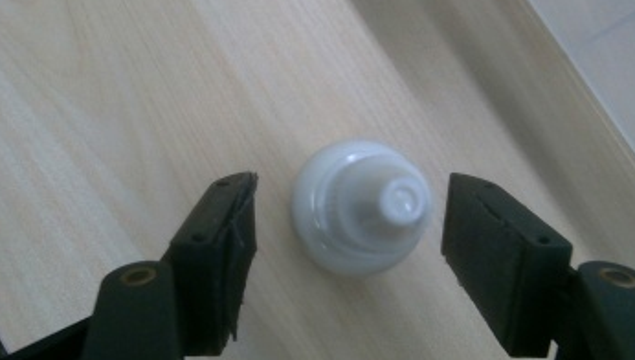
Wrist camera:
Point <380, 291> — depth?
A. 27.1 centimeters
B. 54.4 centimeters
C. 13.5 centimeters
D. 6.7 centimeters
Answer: C. 13.5 centimeters
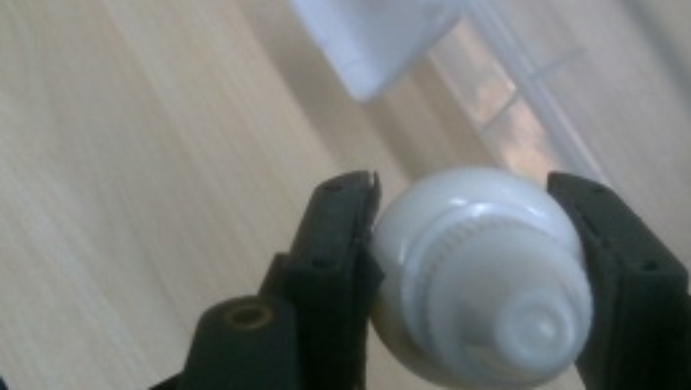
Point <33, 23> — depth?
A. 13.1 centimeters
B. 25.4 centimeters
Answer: B. 25.4 centimeters
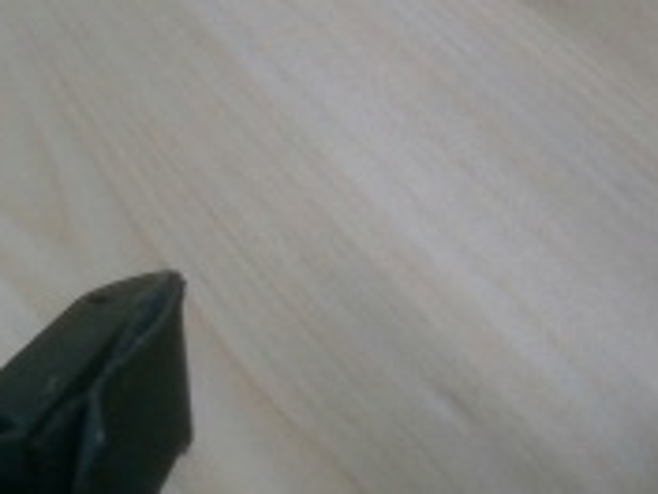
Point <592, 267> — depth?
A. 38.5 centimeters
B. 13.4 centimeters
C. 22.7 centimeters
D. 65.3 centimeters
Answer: B. 13.4 centimeters
